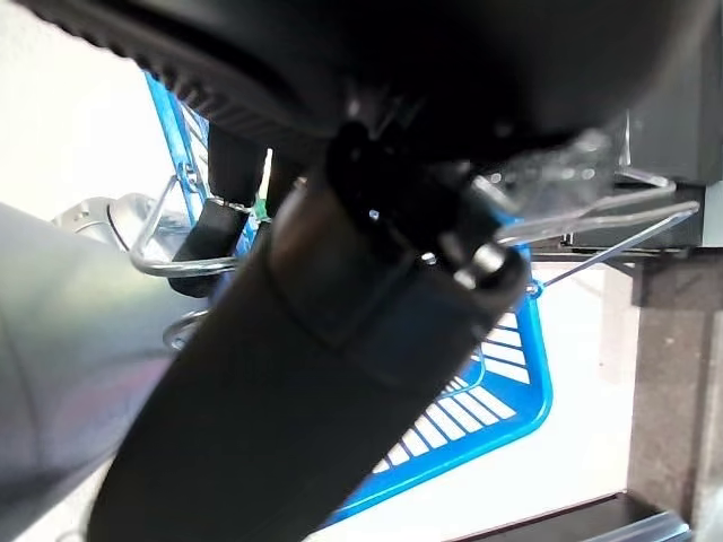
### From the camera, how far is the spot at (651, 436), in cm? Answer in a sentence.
The camera is separated from the spot at (651, 436) by 72.7 cm.

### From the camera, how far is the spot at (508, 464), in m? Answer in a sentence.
Measured from the camera, the spot at (508, 464) is 0.674 m away.

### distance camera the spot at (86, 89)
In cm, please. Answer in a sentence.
The camera sees the spot at (86, 89) at a depth of 44.9 cm.

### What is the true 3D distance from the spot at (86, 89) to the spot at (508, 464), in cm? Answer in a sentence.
The segment joining the spot at (86, 89) and the spot at (508, 464) has a length of 93.7 cm.

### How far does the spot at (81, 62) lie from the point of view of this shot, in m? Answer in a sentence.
The distance from the camera to the spot at (81, 62) is 0.445 m.

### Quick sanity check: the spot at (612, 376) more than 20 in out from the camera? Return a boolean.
true

